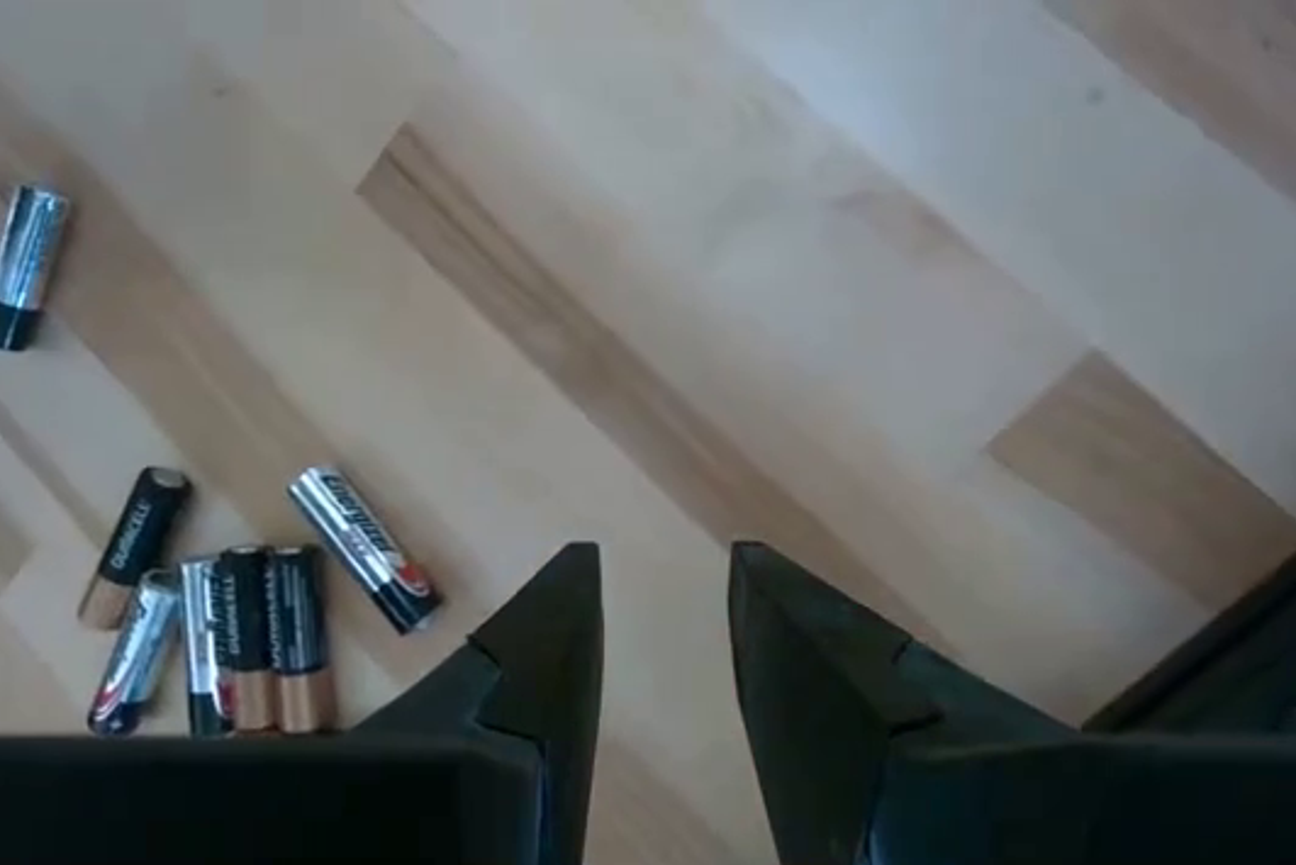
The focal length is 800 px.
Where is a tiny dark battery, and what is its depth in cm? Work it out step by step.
Location: (162, 490)
Edges: (97, 627), (172, 469)
Apparent size = √((172 − 97)² + (627 − 469)²) = 175 px
Physical size ≈ 5.2 cm
Distance from the camera = focal length × physical size / apparent size = 800 × 5.2 / 175 = 23.8 cm
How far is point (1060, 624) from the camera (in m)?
0.17
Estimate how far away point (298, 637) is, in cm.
20.8
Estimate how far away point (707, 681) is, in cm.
19.3
